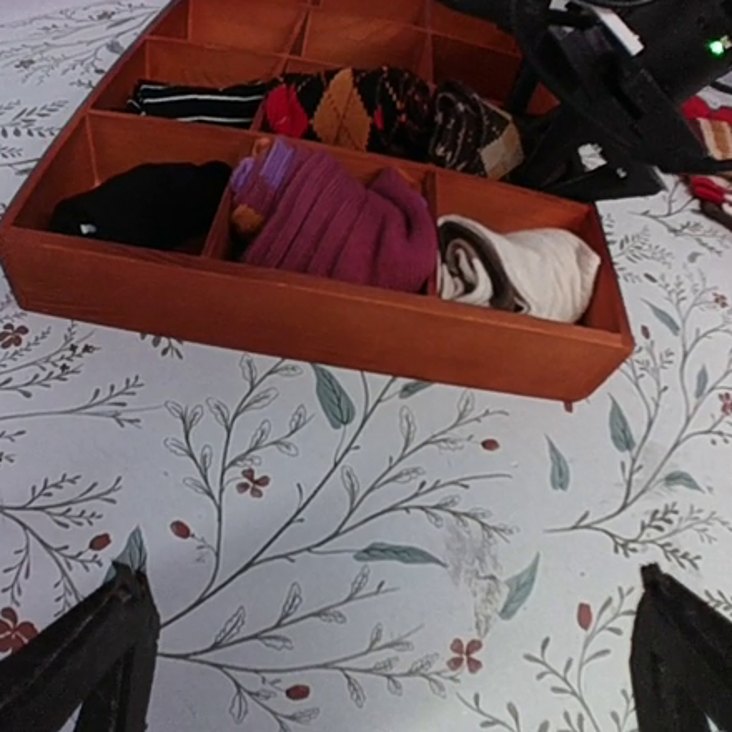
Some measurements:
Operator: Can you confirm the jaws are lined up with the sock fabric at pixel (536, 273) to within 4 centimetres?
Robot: no
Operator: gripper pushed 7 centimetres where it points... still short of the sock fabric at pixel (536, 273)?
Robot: yes
